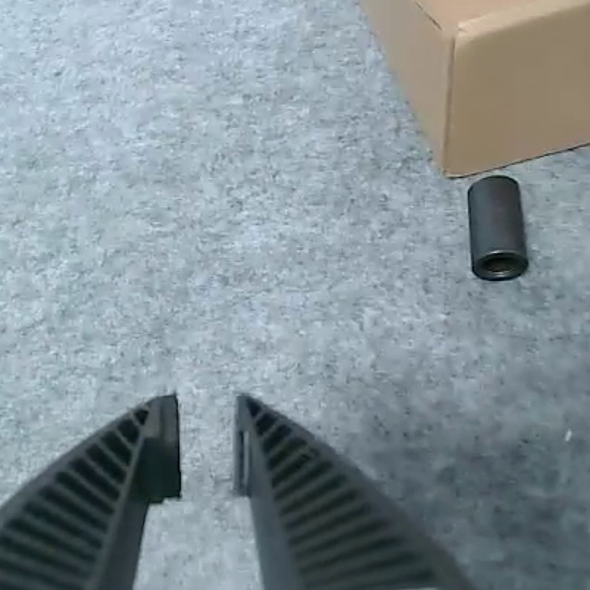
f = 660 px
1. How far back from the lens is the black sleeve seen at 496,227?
22.9 centimetres
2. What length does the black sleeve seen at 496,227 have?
3.8 centimetres
